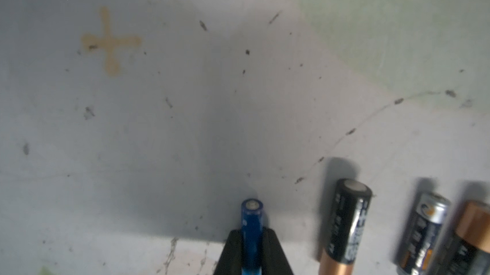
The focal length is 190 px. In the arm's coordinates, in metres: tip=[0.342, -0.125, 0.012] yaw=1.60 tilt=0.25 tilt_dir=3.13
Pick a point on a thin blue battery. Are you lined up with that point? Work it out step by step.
Thin blue battery: at (252, 215)
Where the gripper would land: (251, 231)
Gap right in the image ~ -0.001 m
Gap up in the image ~ 0.013 m
Image right, in the arm's axes = (cos(yaw), sin(yaw)) = (cos(1.60), sin(1.60)) = (-0.029, 1.000)
Image up, in the arm's axes = (-sin(yaw), cos(yaw)) = (-1.000, -0.029)
Move = gap right * image right + gap up * image up = -0.001 * (-0.029, 1.000) + 0.013 * (-1.000, -0.029) = (-0.013, -0.001) m
Target = tip + move = (0.342, -0.125) + (-0.013, -0.001) = (0.329, -0.126) m
Distance to move = sqrt((-0.013)**2 + (-0.001)**2) = 0.013 m
Lined up (within 0.02 m)? 0.013 < 0.02, so yes
